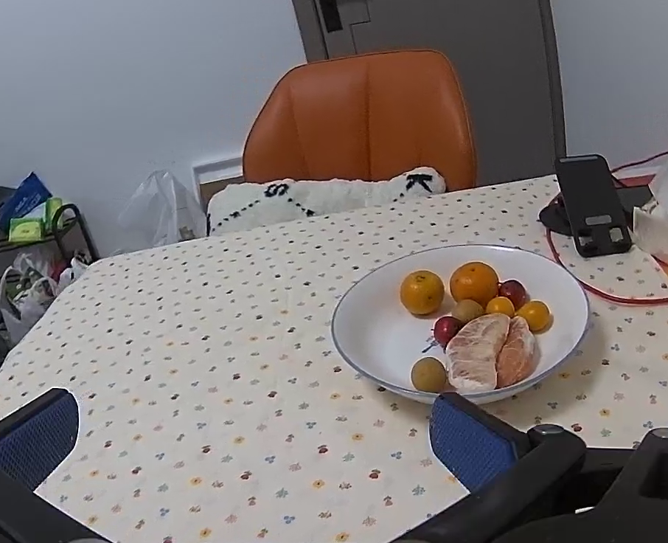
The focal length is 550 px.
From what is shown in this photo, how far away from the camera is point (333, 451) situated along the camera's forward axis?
368 millimetres

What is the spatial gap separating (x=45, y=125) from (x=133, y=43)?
1.621ft

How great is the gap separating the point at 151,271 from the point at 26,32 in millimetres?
1602

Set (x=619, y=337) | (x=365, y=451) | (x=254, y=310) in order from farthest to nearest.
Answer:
(x=254, y=310)
(x=619, y=337)
(x=365, y=451)

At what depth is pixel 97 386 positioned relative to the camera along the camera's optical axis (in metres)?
0.479

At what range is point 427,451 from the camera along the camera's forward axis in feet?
1.159

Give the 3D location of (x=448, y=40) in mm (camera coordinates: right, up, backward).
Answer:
(412, 779, -1746)

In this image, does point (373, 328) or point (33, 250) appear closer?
point (373, 328)

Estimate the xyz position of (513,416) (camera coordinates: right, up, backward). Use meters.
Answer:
(0.128, -0.100, -0.362)

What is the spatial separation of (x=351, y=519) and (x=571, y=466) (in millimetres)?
262

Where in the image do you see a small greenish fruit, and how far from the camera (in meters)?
[429, 374], 0.381 meters

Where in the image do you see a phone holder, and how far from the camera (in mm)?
(593, 208), 534 mm

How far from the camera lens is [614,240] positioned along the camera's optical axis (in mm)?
522

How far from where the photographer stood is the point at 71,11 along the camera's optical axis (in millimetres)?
1659

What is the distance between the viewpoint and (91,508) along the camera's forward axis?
1.125 feet

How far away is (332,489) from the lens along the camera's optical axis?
33.8 centimetres

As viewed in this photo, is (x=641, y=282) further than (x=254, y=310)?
No

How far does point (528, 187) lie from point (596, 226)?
177mm

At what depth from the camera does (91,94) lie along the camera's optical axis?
1.811 m
